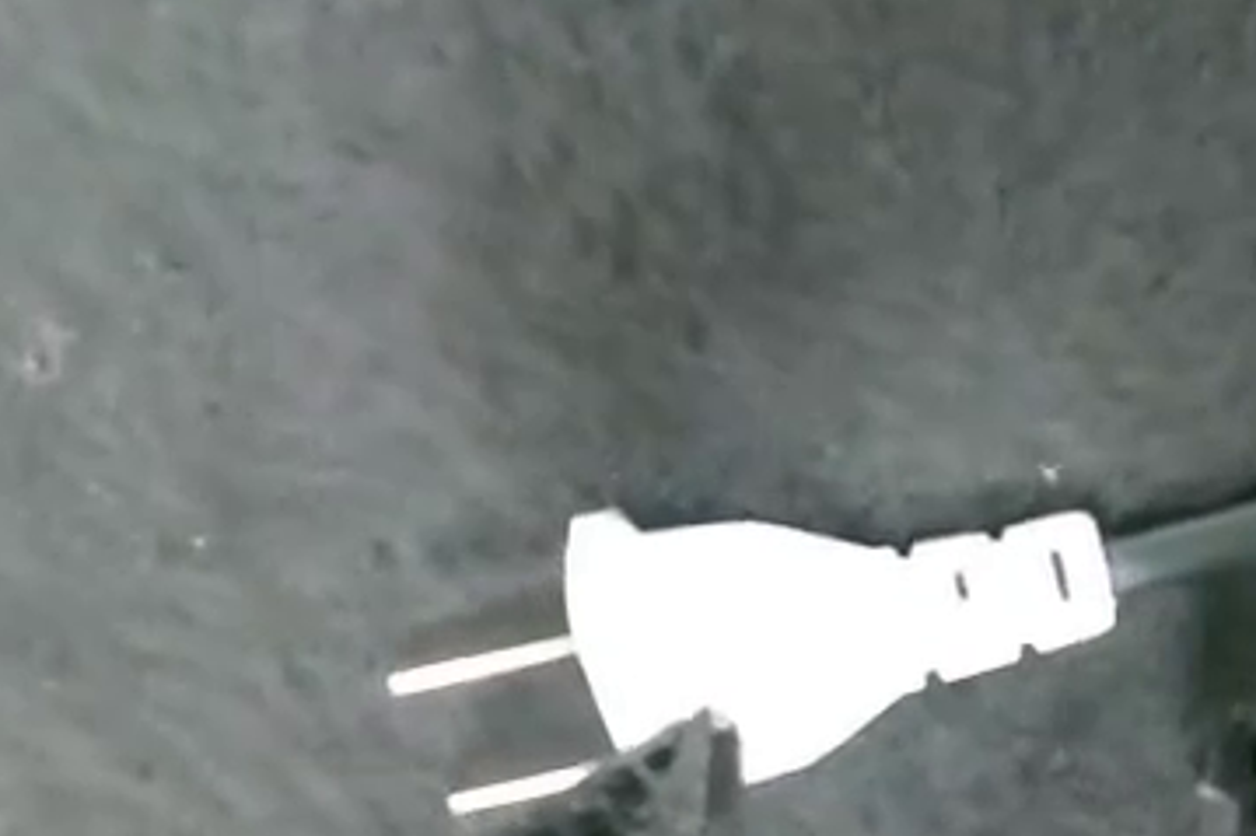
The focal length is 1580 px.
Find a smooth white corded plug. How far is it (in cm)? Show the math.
Location: (792, 634)
Edge pixels: (392, 676), (1112, 603)
Apparent size = √((1112 - 392)² + (676 - 603)²) = 724 px
True size ≈ 5.4 cm
Depth = focal length × true size / apparent size = 1580 × 5.4 / 724 = 11.8 cm
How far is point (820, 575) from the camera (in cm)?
11.5
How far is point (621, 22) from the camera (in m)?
0.096
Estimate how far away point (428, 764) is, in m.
0.125
